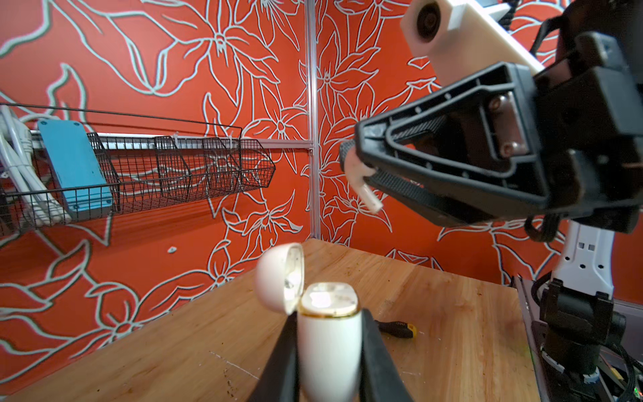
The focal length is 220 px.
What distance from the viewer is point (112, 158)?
0.465 metres

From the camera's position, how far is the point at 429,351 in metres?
0.431

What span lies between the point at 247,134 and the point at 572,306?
2.693ft

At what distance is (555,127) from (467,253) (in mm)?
767

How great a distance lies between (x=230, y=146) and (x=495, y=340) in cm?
77.0

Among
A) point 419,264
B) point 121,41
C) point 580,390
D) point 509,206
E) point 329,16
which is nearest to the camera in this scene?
point 509,206

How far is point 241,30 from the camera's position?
687 mm

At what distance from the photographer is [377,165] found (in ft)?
0.319

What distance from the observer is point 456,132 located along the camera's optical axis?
5.11 inches

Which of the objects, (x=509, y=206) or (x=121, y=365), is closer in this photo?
(x=509, y=206)

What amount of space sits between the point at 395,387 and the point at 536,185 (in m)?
0.094

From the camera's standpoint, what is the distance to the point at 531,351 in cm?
42.6

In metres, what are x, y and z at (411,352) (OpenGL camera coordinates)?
(0.162, -0.284, -0.430)

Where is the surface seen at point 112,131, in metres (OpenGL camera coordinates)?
(-0.445, 0.120, -0.466)

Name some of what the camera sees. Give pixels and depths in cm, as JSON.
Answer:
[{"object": "white charging case", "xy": [328, 344], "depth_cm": 6.7}]

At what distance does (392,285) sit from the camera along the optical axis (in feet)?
2.117

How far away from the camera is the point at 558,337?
1.245 ft
